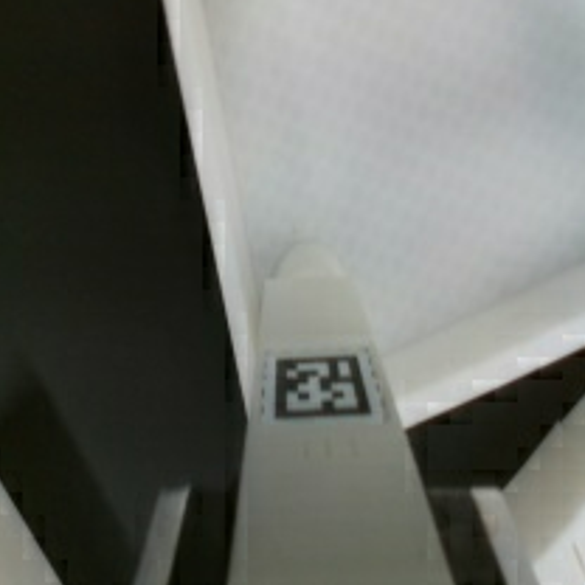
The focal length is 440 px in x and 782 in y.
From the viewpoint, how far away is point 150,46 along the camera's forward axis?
6.56 inches

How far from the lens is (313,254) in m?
0.171

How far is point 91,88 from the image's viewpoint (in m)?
0.170

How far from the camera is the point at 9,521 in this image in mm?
197

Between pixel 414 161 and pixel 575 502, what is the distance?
0.091m

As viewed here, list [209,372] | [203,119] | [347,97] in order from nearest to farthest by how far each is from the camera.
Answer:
1. [203,119]
2. [347,97]
3. [209,372]

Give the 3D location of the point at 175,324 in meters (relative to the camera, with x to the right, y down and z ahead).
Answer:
(-0.048, 0.007, 0.184)

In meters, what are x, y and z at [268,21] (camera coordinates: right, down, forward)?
(-0.009, -0.056, 0.163)

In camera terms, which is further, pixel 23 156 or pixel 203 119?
pixel 23 156

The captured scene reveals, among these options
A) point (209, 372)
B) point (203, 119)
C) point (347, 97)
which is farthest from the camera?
point (209, 372)

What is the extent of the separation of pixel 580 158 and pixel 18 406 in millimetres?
234

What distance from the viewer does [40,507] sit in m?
0.200

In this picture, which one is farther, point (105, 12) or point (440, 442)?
point (440, 442)

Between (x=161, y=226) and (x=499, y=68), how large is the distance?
5.22 inches

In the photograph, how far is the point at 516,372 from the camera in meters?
0.153

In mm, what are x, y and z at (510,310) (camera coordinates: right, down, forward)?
(83, 4, 170)

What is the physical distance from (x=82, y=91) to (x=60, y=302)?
1.97 inches

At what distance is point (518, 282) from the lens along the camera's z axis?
17.4 centimetres

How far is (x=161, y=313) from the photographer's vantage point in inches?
7.22

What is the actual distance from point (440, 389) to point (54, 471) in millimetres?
163

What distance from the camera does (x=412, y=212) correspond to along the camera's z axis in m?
0.172

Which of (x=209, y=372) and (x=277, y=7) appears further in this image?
(x=209, y=372)

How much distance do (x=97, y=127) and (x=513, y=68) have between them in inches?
6.18
